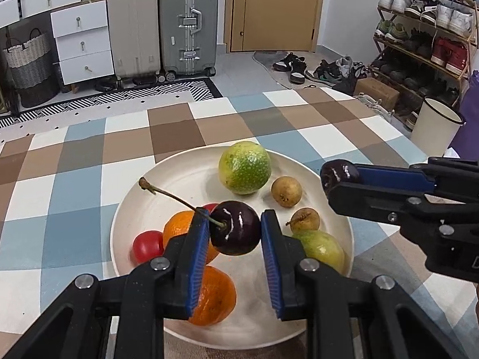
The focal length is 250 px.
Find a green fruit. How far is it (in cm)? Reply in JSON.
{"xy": [245, 164], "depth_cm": 30.0}
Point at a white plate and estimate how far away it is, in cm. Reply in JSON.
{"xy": [190, 176], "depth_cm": 34.6}
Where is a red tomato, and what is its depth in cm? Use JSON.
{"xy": [147, 246], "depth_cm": 22.6}
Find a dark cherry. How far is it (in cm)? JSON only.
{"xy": [240, 237], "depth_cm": 13.3}
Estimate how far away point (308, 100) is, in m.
0.576
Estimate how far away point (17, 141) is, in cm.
39.7
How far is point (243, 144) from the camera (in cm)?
31.6
